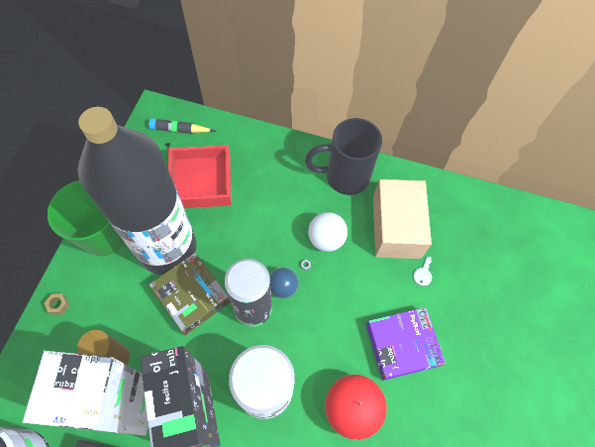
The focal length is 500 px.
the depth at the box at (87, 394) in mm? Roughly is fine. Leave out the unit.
472

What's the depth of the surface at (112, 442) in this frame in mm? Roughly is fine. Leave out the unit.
629

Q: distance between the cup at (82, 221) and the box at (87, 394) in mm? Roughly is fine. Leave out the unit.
325

